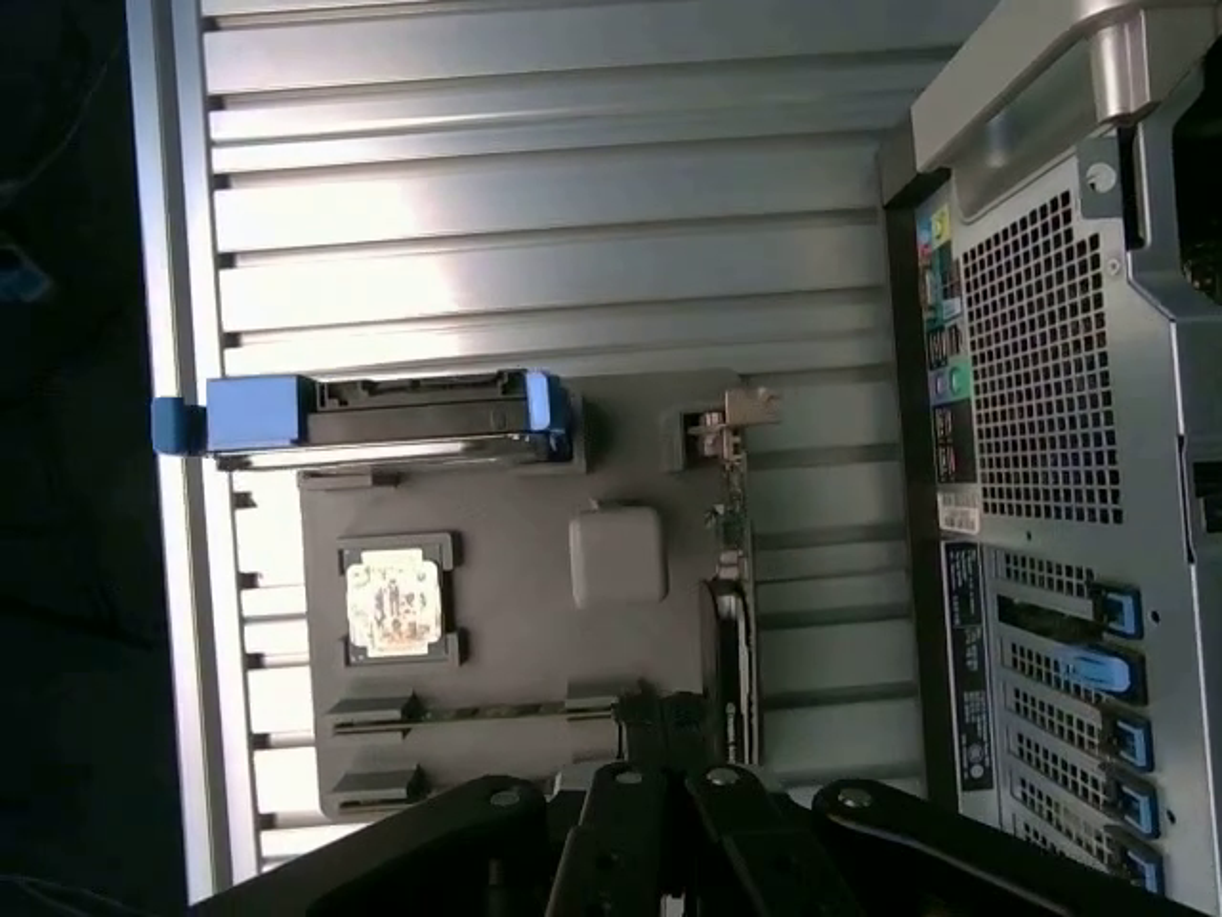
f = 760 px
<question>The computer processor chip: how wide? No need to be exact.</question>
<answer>The real width of the computer processor chip is roughly 0.04 m.</answer>
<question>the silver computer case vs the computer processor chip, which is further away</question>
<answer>From the camera's viewpoint, the farther of the silver computer case and the computer processor chip is the computer processor chip.</answer>
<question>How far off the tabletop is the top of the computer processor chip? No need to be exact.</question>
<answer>The top of the computer processor chip is 0.02 m above the tabletop.</answer>
